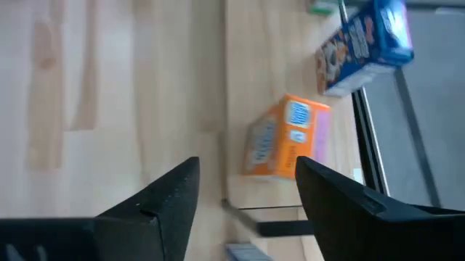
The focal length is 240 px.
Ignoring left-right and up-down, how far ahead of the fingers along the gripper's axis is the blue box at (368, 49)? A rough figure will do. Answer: Projected onto the approach axis, the distance from the fingertips to the blue box at (368, 49) comes to 18 cm.
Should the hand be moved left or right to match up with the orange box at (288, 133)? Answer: Aligning the TCP with the orange box at (288, 133) requires a shift to the right.
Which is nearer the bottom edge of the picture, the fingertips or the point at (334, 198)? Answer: The point at (334, 198) is nearer the bottom of the picture than the fingertips.
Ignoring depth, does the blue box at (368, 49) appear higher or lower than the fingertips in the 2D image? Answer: The blue box at (368, 49) is higher in the 2D image.
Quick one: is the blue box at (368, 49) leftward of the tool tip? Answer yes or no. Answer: No.
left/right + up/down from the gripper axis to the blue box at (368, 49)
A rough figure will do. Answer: Aligning the claw with the blue box at (368, 49) in the tool frame takes 14 cm to the right and 5 cm up.
